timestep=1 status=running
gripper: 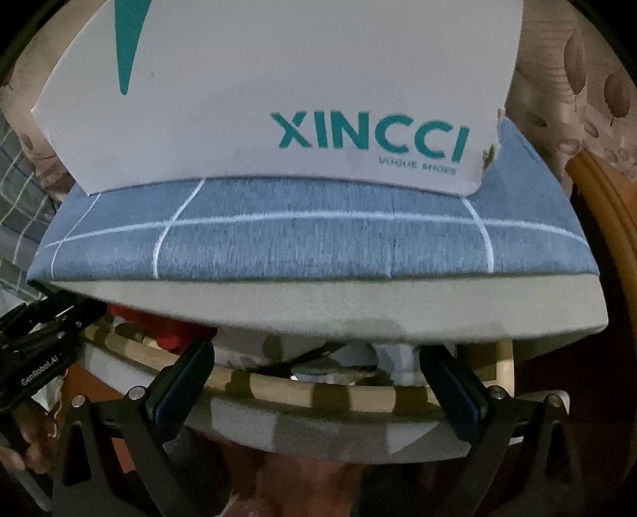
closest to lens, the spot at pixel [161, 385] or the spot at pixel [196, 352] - the spot at pixel [161, 385]
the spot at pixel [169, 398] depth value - 65 millimetres
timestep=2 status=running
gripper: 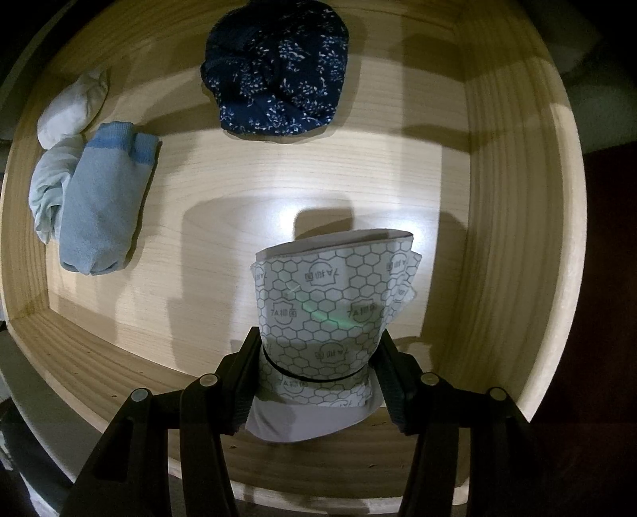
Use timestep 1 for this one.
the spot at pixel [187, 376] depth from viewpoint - 82 millimetres
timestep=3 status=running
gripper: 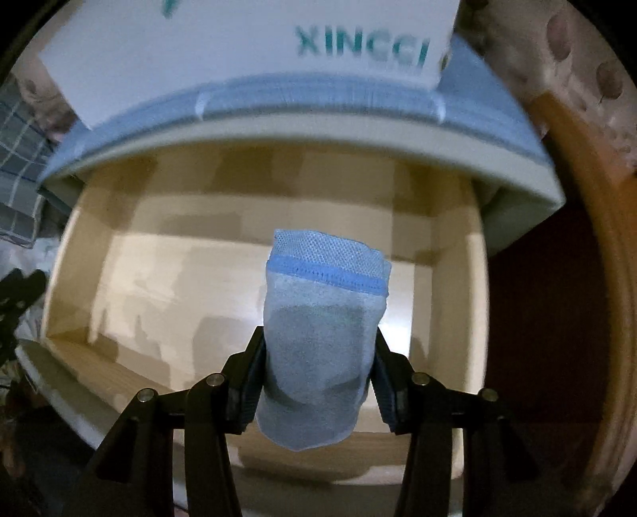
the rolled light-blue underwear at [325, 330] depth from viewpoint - 84 millimetres
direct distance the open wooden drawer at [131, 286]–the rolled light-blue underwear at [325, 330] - 258 millimetres
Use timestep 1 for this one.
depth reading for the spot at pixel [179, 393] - 73 millimetres
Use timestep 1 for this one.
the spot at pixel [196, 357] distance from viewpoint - 93 millimetres
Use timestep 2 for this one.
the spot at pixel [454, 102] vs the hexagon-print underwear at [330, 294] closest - the hexagon-print underwear at [330, 294]
